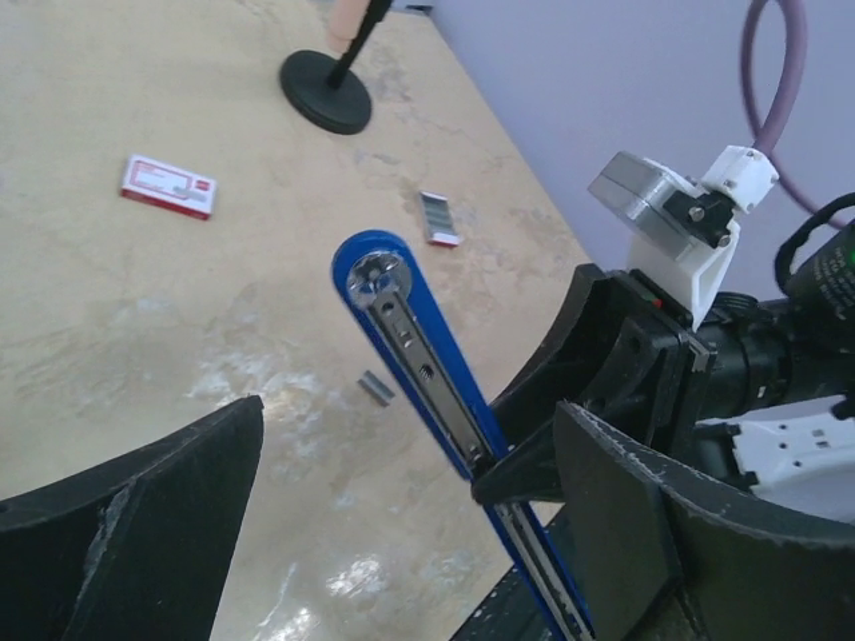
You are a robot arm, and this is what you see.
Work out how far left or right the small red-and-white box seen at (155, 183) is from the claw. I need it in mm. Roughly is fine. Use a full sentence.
Relative to the jaws, the side-to-side position of the small red-and-white box is 222 mm left.
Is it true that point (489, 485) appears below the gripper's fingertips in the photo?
Yes.
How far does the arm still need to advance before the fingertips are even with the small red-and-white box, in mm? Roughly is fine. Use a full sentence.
In the gripper's forward direction, the gap from the tips to the small red-and-white box measures 294 mm.
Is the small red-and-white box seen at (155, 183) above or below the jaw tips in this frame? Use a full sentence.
The small red-and-white box seen at (155, 183) appears above the jaw tips in the frame.
